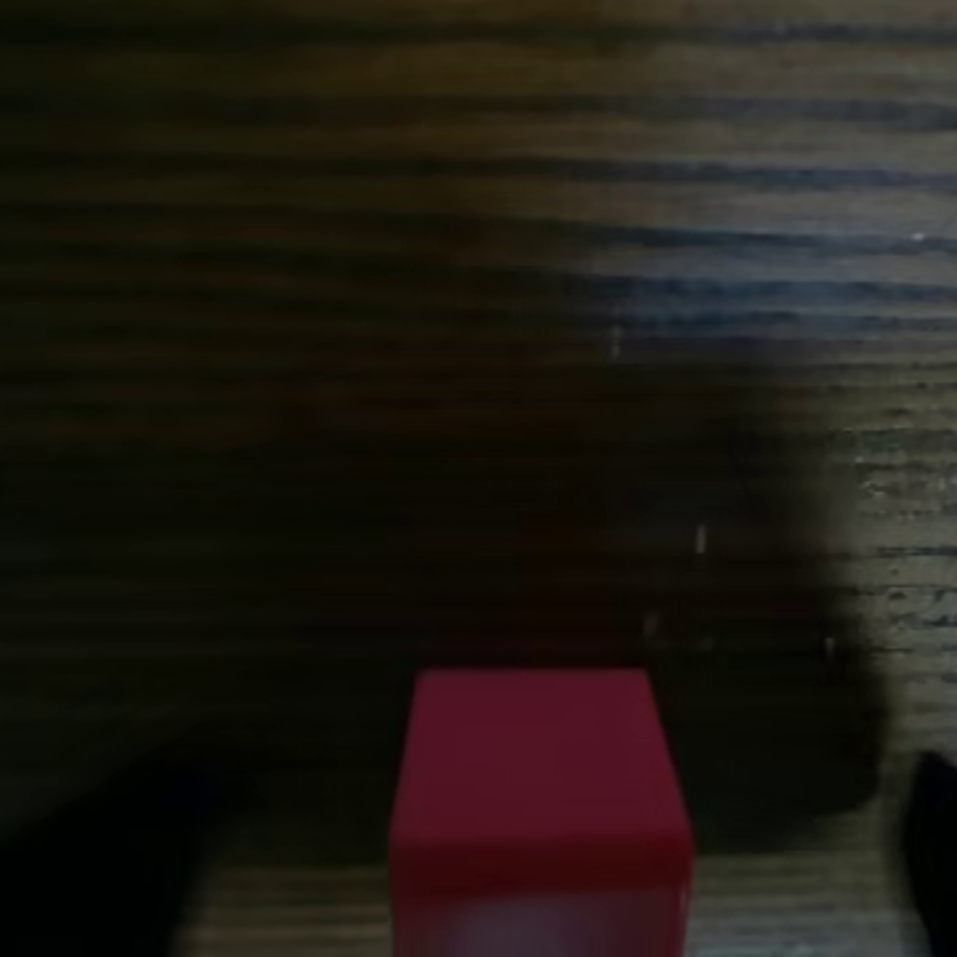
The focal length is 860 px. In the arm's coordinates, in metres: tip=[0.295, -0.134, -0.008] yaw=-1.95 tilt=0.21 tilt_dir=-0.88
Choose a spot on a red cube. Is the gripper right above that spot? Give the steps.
Red cube: pixel (538, 814)
Where the gripper would land: (540, 773)
Offset right in the picture ≈ -0.001 m
Offset up in the picture ≈ 0.013 m (measured in the arm's xy plane; from this camera angle, the point appears below the landing spot)
Picture right, in the arm's axes = (cos(yaw), sin(yaw)) = (cos(-1.95), sin(-1.95)) = (-0.370, -0.929)
Picture up, in the arm's axes = (-sin(yaw), cos(yaw)) = (0.929, -0.370)
Move = offset right × picture right + offset up × picture up = -0.001 × (-0.370, -0.929) + 0.013 × (0.929, -0.370) = (0.012, -0.004) m
Goal = tip + move = (0.295, -0.134) + (0.012, -0.004) = (0.307, -0.138) m
Distance to move = √(0.012² + (-0.004)²) = 0.013 m
Lined up (within 0.02 m)? 0.013 < 0.02, so yes
